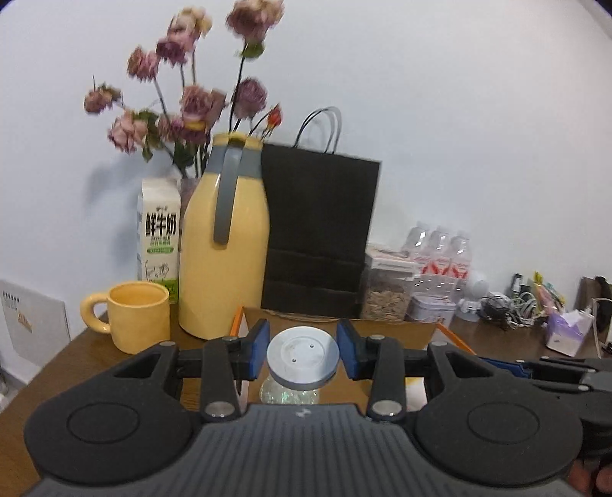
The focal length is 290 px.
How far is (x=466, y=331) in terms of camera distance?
59.3cm

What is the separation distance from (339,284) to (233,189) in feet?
1.008

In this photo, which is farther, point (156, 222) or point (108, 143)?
point (108, 143)

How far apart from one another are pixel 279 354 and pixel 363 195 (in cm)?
44.6

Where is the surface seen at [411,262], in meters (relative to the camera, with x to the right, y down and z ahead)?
(0.206, 0.014, 0.524)

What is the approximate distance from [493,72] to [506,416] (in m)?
0.936

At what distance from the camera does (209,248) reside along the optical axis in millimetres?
380

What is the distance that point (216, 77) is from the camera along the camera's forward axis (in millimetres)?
552

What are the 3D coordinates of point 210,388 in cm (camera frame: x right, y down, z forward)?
(-2.5, 3.6, 6.8)

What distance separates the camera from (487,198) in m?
0.664

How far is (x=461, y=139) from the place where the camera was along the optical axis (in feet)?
2.044

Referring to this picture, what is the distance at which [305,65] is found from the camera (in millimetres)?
560

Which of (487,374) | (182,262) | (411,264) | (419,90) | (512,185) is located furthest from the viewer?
(512,185)

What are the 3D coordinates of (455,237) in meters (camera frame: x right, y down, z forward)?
(0.395, -0.047, 0.671)

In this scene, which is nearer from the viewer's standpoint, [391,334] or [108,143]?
[391,334]

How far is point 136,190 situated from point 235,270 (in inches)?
16.17

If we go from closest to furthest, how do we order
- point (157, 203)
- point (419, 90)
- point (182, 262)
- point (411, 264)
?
point (182, 262) < point (157, 203) < point (411, 264) < point (419, 90)

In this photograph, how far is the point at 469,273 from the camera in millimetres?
675

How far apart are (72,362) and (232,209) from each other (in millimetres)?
315

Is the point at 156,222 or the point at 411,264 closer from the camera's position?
the point at 156,222

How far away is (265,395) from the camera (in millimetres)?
267

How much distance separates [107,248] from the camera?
622 millimetres

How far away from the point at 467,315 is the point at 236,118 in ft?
2.372
